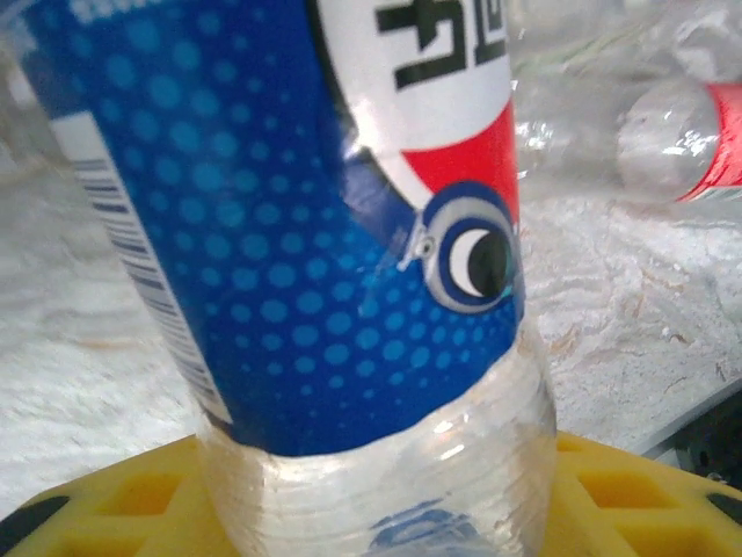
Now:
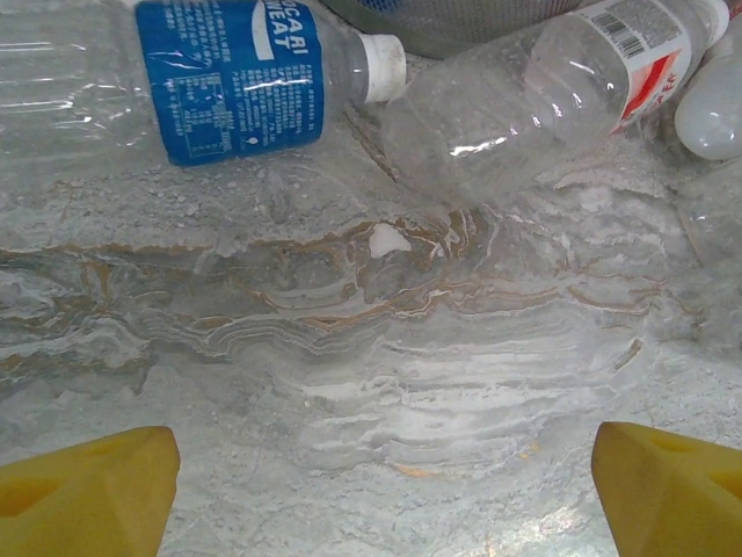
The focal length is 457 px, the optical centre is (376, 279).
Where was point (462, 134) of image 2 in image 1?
out of view
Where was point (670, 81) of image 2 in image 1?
out of view
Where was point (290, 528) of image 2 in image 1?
out of view
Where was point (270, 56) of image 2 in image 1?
out of view
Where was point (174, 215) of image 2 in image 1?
out of view
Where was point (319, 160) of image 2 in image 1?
out of view
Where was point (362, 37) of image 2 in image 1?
out of view
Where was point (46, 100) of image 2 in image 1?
out of view
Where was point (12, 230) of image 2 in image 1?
out of view
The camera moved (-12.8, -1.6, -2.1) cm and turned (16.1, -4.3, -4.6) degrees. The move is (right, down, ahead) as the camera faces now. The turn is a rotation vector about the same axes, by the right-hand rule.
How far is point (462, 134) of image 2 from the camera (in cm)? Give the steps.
In image 1: out of view, so can't triangulate
Estimated depth ≈ 19.5 cm
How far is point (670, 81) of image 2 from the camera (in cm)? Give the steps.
In image 1: out of view, so can't triangulate
Estimated depth ≈ 23.5 cm
